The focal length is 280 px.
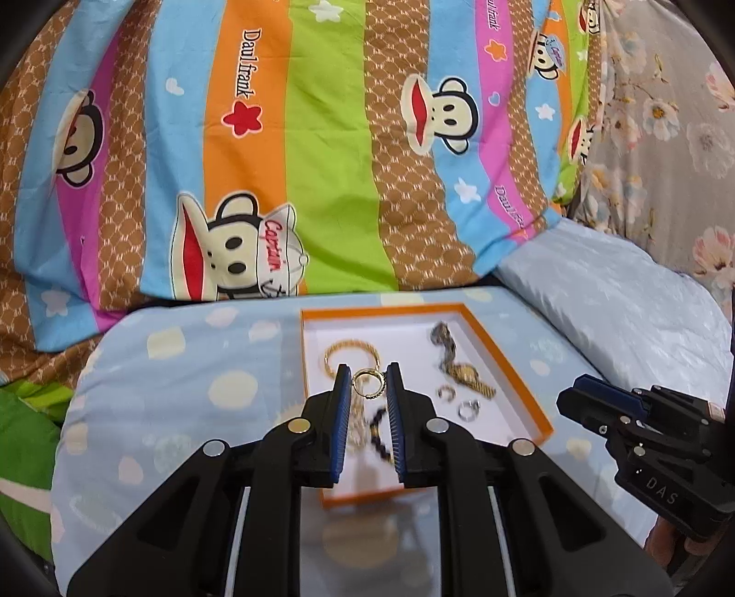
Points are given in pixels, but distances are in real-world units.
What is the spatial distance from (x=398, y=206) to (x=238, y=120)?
0.304 m

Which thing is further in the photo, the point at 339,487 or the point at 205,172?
the point at 205,172

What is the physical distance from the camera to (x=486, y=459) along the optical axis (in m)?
0.066

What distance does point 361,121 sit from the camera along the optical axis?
0.431 meters

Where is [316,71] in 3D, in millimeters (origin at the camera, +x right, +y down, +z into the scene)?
(-88, -398, 374)

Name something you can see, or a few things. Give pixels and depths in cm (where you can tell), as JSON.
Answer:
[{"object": "orange tray", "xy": [505, 365], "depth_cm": 27.2}, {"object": "silver ring", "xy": [470, 409]}, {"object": "grey floral fabric", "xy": [666, 115]}, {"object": "small gold hoop earring", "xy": [366, 382]}]

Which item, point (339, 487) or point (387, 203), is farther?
point (387, 203)

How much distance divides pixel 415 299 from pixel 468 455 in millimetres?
336

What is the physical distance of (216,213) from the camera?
0.350 metres

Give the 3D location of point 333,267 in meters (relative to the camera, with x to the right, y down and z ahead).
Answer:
(-0.052, -0.047, 0.441)

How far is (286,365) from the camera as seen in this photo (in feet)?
0.904

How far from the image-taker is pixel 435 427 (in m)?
0.076

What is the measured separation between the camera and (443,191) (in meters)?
0.496

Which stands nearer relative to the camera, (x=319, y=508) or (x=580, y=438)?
(x=319, y=508)

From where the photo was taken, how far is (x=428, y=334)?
0.343 m

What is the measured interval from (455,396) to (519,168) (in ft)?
2.077

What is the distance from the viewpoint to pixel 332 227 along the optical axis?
0.429m

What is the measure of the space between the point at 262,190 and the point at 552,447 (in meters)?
0.496
